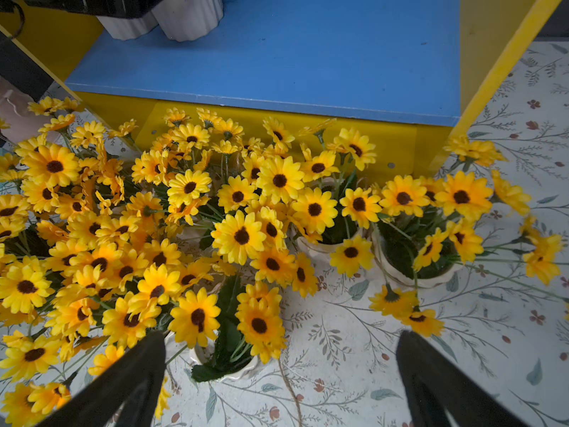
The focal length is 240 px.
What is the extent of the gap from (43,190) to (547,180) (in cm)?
60.2

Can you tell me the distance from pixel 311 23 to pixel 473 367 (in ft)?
1.352

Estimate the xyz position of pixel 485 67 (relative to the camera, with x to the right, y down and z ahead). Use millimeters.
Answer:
(155, -105, 182)

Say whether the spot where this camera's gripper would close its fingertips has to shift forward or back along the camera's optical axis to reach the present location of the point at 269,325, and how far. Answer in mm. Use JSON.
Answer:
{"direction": "forward", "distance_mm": 86}

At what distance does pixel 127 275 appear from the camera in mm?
195

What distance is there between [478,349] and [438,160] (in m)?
0.198

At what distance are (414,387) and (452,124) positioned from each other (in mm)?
218

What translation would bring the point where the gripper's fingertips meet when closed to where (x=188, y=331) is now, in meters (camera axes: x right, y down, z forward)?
(-0.069, 0.029, 0.076)

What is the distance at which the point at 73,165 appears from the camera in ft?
0.746

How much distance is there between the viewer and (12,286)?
20.1cm

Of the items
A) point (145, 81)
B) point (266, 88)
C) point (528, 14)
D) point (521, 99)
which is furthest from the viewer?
point (521, 99)

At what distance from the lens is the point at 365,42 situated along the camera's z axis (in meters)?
0.268

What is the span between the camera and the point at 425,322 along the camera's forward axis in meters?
0.183

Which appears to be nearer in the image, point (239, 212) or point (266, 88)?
point (239, 212)

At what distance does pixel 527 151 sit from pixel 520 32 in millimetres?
273

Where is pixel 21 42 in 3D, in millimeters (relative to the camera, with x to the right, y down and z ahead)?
(-320, -195, 287)

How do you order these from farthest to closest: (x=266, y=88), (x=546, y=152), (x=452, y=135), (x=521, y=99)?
(x=521, y=99)
(x=546, y=152)
(x=266, y=88)
(x=452, y=135)

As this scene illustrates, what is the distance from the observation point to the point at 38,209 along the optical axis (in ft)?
0.775

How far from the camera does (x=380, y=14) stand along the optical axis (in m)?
0.281

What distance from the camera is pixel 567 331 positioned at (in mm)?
258

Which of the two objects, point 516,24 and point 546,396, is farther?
point 546,396

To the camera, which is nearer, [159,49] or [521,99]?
[159,49]

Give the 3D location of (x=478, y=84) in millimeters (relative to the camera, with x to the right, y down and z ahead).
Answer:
(154, -96, 188)

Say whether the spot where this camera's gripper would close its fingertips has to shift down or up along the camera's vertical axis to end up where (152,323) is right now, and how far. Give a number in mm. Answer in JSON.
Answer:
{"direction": "down", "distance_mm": 28}

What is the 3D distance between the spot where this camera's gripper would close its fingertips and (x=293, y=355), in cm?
22.4

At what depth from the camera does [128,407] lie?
8.0 centimetres

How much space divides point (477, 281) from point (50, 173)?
1.533ft
